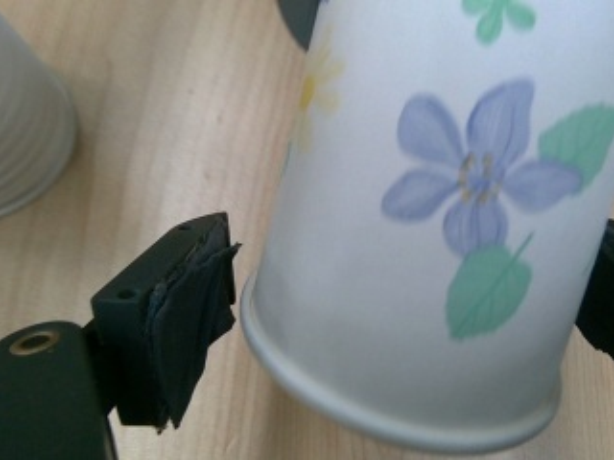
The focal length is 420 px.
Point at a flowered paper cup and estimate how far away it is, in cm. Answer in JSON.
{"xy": [474, 98], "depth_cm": 4.8}
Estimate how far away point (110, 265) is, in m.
0.151
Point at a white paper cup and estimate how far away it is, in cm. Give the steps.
Pixel: (14, 129)
Edges: (13, 31), (13, 209)
Size in pixels = 209 - 31 = 178 px
Physical size ~ 6.0 cm
Depth = focal length * physical size / size in pixels = 420 * 6.0 / 178 = 14.2 cm
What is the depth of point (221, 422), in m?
0.144
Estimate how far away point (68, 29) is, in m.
0.172
